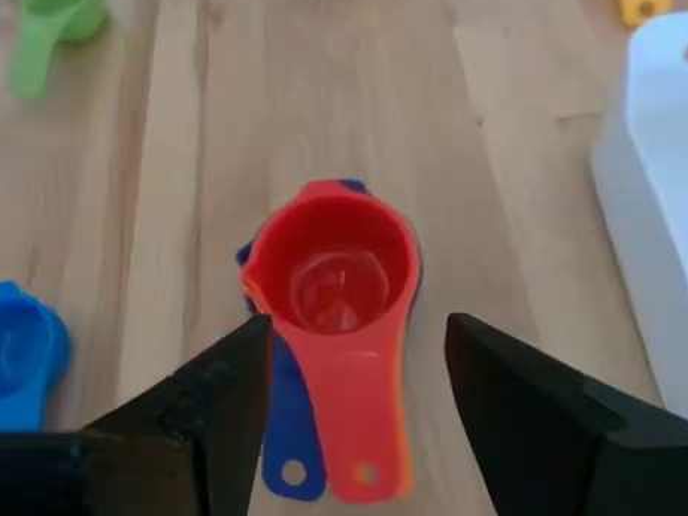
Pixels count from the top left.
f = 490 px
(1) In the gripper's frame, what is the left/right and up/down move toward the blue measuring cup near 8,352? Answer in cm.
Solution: left by 18.7cm and down by 9.8cm
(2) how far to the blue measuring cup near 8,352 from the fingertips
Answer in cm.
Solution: 25.6cm
